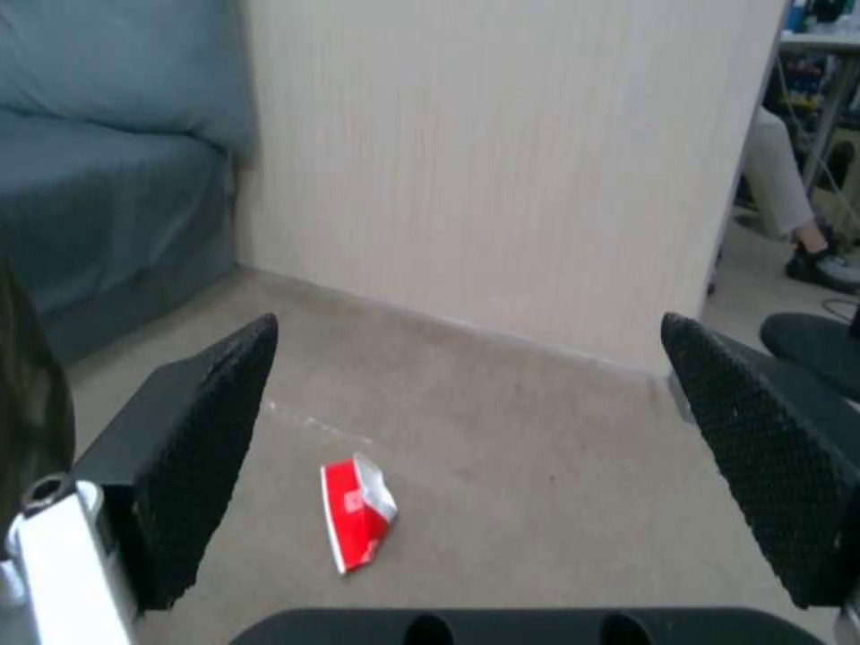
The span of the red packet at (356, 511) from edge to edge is 103 mm.
